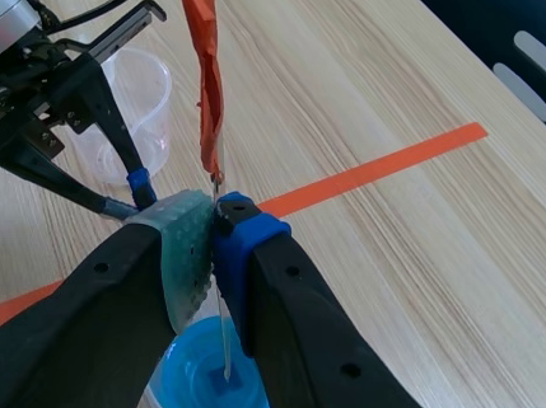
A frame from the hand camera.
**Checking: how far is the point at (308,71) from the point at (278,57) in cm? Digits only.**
3.8

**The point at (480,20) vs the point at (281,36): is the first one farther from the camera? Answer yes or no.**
Yes

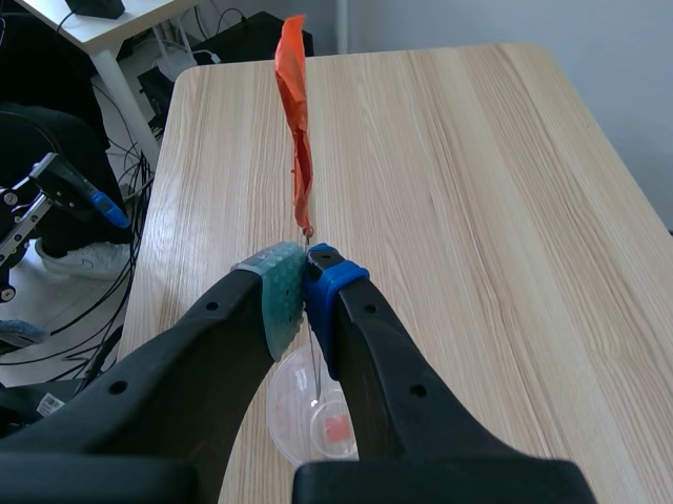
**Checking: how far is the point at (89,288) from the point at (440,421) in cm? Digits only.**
146.3

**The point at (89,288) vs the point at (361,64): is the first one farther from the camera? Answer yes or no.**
Yes

